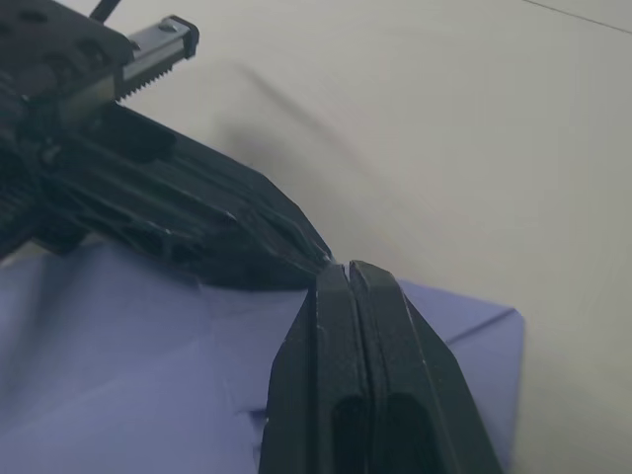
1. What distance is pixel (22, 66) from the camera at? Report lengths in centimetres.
~8.0 centimetres
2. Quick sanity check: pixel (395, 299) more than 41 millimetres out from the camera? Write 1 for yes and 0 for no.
1
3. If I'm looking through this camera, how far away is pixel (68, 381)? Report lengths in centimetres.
~9.7 centimetres
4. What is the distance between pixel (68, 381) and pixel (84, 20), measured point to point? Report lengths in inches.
~3.6 inches
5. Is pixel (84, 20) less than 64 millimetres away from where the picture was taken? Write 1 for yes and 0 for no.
0
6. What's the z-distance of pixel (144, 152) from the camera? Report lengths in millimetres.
~94 millimetres
